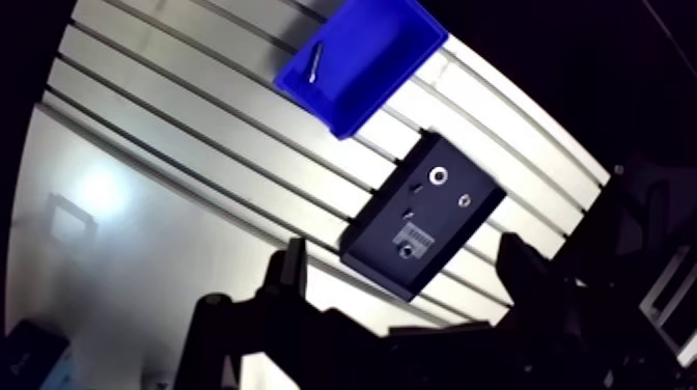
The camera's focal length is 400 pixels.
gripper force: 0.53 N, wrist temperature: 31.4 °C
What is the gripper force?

0.53 N

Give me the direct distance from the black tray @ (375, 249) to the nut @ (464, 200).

13.7 cm

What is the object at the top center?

A blue bin

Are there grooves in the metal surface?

Yes, long parallel ones

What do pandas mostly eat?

Bamboo

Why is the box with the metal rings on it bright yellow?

It isn't yellow; the box with the metal rings on it is black.

